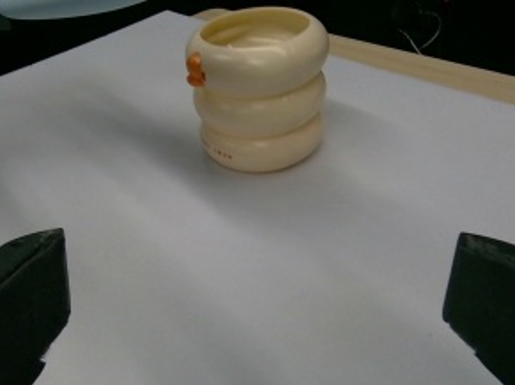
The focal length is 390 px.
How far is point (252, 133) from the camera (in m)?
0.27
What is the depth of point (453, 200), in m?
0.26
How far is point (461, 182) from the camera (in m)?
0.27
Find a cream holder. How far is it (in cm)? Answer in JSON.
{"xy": [257, 50], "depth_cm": 24.1}
